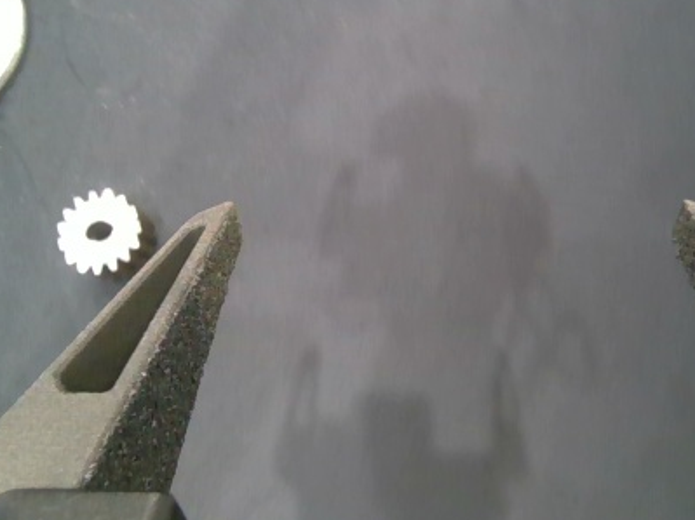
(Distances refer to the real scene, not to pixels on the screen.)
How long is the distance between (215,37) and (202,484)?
0.258 m

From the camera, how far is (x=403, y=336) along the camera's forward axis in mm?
312

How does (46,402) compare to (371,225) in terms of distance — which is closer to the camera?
(46,402)

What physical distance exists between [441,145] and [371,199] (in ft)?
0.176

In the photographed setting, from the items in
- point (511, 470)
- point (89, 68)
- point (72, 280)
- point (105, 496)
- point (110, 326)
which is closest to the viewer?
point (105, 496)

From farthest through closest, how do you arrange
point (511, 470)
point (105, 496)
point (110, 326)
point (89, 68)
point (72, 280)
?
point (89, 68), point (72, 280), point (511, 470), point (110, 326), point (105, 496)

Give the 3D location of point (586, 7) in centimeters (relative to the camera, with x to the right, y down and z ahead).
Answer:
(15.5, -16.4, 34.7)

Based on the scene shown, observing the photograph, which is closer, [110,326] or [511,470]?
[110,326]

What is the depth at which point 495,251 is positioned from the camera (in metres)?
0.319

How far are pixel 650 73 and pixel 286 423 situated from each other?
0.305 m

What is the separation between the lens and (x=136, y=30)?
35.6 cm

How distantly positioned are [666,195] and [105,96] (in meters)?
0.340

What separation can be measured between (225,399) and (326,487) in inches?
2.78

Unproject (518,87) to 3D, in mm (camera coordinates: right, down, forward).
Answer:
(106, -107, 339)

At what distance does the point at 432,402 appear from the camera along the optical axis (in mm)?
304

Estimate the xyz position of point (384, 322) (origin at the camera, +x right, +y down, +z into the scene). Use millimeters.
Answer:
(21, 35, 314)

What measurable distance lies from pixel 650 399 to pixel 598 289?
0.217ft

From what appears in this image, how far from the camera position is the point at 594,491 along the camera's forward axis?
291 mm

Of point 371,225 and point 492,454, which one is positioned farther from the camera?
point 371,225

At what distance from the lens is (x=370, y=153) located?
1.096ft

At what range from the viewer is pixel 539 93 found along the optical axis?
1.107 ft

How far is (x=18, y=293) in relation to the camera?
0.326 m

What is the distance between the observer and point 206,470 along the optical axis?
0.303m
